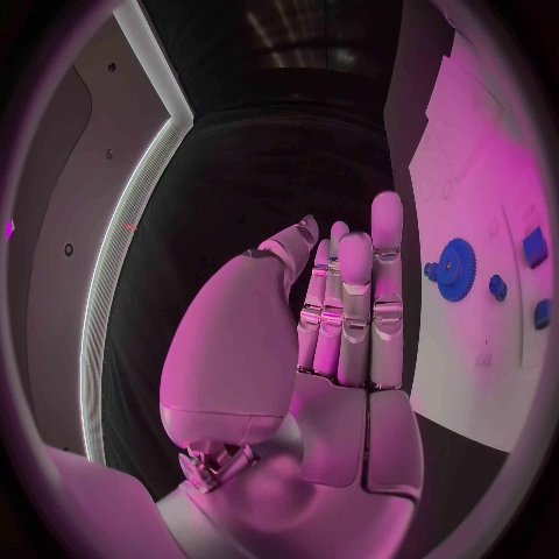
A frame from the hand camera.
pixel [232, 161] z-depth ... 847 mm
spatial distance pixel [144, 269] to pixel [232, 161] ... 790 mm
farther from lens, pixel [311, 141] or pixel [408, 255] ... pixel [311, 141]
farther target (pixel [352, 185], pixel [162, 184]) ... pixel [162, 184]
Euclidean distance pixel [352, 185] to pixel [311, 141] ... 333 mm
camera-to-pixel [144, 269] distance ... 791 mm
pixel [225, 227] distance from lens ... 725 mm
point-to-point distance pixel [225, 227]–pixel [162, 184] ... 921 mm
